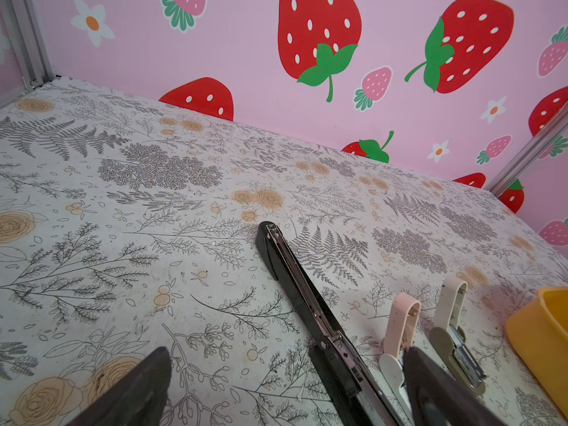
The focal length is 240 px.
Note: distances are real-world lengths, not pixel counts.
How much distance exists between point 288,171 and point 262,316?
27.7 cm

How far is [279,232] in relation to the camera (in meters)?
0.281

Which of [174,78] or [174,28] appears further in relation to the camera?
[174,78]

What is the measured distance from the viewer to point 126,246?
0.804ft

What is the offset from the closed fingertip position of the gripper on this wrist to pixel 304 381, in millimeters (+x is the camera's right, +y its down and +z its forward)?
(16, 82, 109)

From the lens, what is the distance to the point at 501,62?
556 millimetres

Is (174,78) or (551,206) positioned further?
(551,206)

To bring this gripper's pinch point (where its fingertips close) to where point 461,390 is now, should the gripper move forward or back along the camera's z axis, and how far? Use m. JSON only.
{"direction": "back", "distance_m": 0.026}

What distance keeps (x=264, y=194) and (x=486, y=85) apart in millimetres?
625

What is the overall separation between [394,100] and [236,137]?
39.5 cm

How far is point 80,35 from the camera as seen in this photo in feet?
1.479

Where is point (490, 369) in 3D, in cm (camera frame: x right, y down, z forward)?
(24.3, 17.2, 26.7)

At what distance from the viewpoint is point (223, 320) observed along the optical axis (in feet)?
0.719

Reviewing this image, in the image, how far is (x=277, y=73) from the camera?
20.57 inches

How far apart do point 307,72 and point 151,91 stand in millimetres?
334

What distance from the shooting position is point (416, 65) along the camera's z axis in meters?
0.541

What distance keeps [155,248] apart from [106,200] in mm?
89

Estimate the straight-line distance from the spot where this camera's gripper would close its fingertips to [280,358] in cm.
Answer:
13.6

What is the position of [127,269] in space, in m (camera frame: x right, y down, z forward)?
(-0.149, 0.051, 0.228)

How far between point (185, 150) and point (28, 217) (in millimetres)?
208

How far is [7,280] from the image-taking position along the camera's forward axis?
0.193 m

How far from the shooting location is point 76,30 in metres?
0.446

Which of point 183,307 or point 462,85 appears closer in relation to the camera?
point 183,307

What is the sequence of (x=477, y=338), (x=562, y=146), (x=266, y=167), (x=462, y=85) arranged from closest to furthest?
(x=477, y=338), (x=266, y=167), (x=462, y=85), (x=562, y=146)

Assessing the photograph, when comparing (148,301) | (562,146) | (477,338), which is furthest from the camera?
(562,146)

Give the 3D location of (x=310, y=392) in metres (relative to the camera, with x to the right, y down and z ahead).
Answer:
(0.023, 0.143, 0.196)

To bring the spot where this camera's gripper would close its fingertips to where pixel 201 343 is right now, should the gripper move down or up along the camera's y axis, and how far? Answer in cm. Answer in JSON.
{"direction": "down", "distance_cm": 4.9}
